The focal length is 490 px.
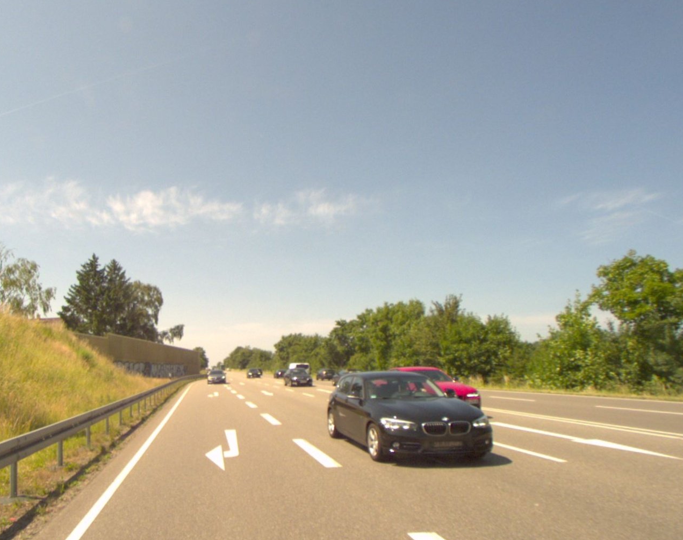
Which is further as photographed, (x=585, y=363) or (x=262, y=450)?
(x=585, y=363)

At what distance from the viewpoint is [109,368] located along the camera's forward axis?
30380 mm

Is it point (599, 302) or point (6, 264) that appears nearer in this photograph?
point (599, 302)

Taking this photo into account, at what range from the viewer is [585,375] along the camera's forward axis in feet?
97.8

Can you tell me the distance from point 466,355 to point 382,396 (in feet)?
104

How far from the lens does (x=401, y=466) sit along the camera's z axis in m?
8.15

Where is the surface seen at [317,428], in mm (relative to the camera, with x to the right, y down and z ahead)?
(-667, 4175, 12855)

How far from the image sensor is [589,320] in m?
31.6

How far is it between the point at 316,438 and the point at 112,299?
6119 centimetres

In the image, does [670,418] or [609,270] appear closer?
[670,418]

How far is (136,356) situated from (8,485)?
50.8 metres

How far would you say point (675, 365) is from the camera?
2647 cm

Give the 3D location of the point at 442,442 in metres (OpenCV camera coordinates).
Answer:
(1.62, 2.93, 8.63)

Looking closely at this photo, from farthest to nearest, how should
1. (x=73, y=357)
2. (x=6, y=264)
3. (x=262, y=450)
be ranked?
(x=6, y=264) > (x=73, y=357) > (x=262, y=450)

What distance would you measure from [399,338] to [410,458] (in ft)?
147

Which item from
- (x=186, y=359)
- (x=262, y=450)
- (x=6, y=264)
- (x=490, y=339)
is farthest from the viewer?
(x=186, y=359)

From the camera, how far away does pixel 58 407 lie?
13378 mm

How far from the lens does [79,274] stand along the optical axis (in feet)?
207

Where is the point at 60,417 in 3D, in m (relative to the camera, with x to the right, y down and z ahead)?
(-7.66, 3.88, 11.59)

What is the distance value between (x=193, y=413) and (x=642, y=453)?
1286 centimetres

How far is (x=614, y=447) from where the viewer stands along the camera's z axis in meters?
10.4

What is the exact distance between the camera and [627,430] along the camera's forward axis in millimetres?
12861

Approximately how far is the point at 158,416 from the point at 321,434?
7992mm
